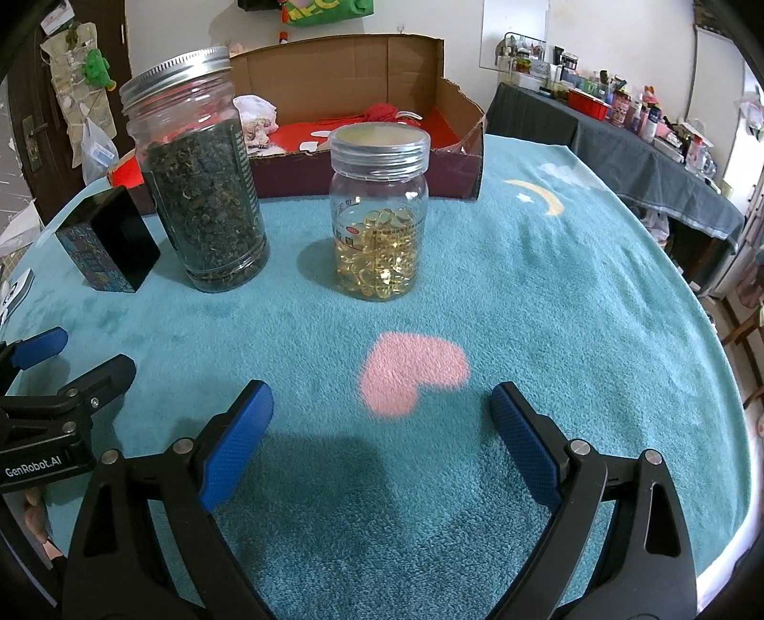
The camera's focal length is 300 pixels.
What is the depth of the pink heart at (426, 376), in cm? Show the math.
Actual size ≈ 4.4 cm
Opposite edges: (362, 372), (467, 379)
Size in pixels = √((467 − 362)² + (379 − 372)²) = 105 px
Distance = focal length × actual size / size in pixels = 300 × 4.4 / 105 = 12.6 cm
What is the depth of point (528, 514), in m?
0.076
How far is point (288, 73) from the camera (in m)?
0.318
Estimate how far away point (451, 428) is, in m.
0.102
